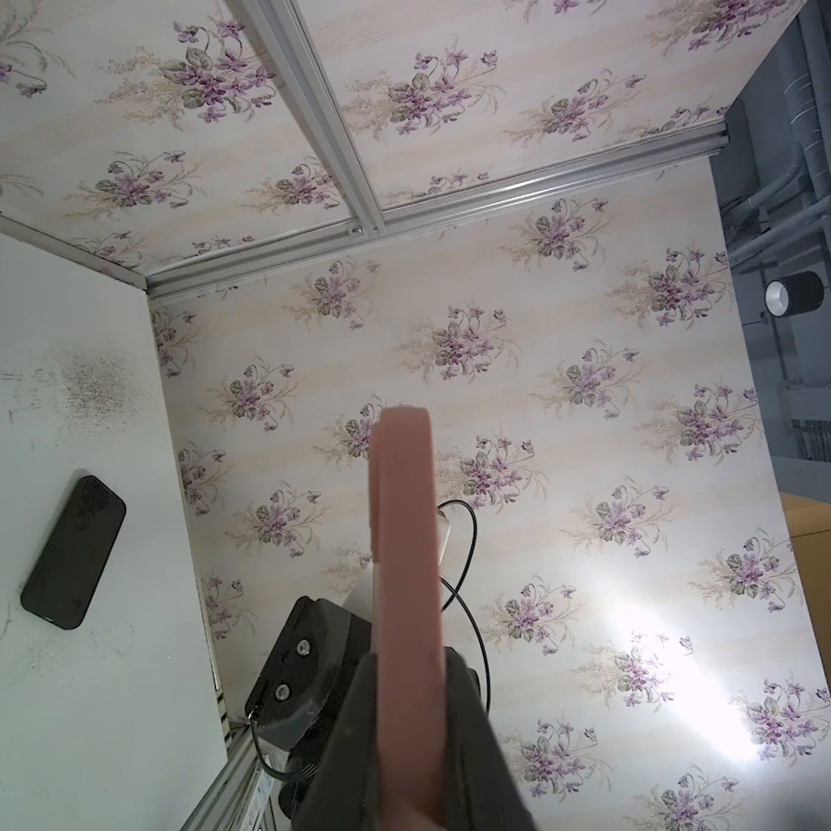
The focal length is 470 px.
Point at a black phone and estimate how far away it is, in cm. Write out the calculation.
Position in the image: (64, 578)
Endpoints: (49, 538), (105, 565)
Span in pixels = √((105 - 49)² + (565 - 538)²) = 62 px
Physical span ≈ 6.8 cm
Depth = focal length · physical span / span in pixels = 470 · 6.8 / 62 = 51.5 cm
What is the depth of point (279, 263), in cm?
80.5
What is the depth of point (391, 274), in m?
0.806
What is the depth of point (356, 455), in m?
0.816
